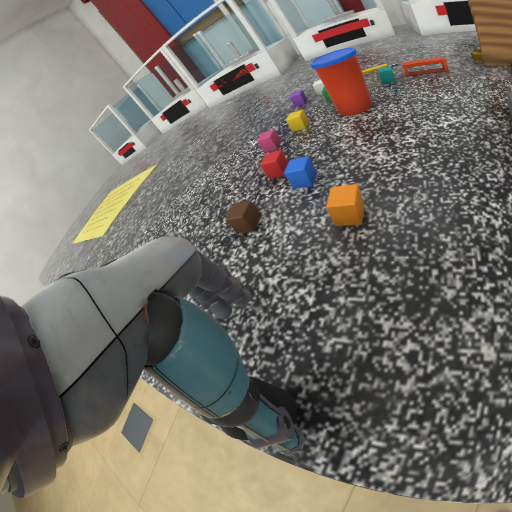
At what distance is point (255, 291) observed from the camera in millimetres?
291

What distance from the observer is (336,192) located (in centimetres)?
26.8

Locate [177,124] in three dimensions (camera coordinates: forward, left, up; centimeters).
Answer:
(157.1, 54.5, 91.3)

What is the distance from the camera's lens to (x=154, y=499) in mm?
895

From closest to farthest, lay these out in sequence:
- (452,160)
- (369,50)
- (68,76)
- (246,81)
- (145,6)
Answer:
(452,160)
(369,50)
(246,81)
(145,6)
(68,76)

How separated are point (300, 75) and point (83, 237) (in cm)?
121.5

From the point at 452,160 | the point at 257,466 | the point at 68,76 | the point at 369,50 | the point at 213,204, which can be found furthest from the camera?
the point at 68,76

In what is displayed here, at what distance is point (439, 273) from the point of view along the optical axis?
18.6 centimetres

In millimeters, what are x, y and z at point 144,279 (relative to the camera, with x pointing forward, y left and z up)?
(94, 43, -9)

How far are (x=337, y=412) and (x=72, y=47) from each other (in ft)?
12.738

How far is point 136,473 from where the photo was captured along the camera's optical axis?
1052mm

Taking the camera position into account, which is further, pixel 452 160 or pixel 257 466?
pixel 257 466

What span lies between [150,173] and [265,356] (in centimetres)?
98.8

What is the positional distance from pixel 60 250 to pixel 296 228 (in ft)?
5.913

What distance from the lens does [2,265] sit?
1584 millimetres

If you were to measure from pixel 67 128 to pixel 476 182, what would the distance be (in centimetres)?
321.4

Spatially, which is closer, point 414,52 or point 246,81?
point 414,52

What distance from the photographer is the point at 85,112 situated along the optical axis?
85.40 inches

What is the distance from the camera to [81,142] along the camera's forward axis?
2.194 m

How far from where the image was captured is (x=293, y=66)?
100.8cm

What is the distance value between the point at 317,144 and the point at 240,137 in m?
0.302

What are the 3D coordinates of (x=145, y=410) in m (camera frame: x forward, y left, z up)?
(1.338, 0.707, -0.989)

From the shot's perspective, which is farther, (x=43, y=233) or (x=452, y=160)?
(x=43, y=233)
